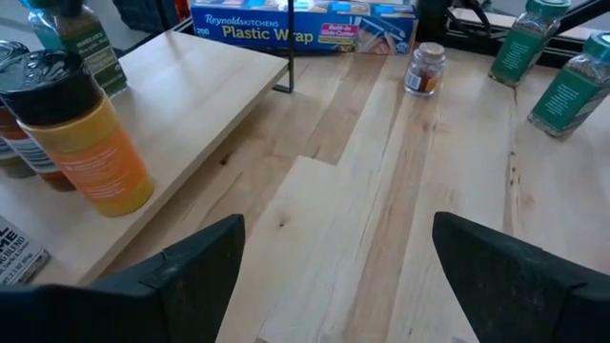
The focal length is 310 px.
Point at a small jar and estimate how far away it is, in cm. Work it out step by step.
Pixel: (424, 71)
Edges: (418, 95), (432, 42)
Span in pixels = sqrt((432 - 418)**2 + (95 - 42)**2) = 55 px
Real span ~ 6.8 cm
Depth = focal length * real span / span in pixels = 310 * 6.8 / 55 = 38.3 cm
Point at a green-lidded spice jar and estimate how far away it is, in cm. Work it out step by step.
Pixel: (535, 28)
Edges: (512, 27), (543, 47)
Span in pixels = sqrt((543 - 512)**2 + (47 - 27)**2) = 37 px
Real span ~ 4.6 cm
Depth = focal length * real span / span in pixels = 310 * 4.6 / 37 = 38.5 cm
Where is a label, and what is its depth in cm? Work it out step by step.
Pixel: (573, 96)
Edges: (549, 86), (589, 115)
Span in pixels = sqrt((589 - 549)**2 + (115 - 86)**2) = 49 px
Real span ~ 5.2 cm
Depth = focal length * real span / span in pixels = 310 * 5.2 / 49 = 32.9 cm
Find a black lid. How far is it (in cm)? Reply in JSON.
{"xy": [51, 91], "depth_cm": 15.7}
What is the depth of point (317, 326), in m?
0.226
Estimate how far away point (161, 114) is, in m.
0.313
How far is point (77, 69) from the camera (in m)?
0.166
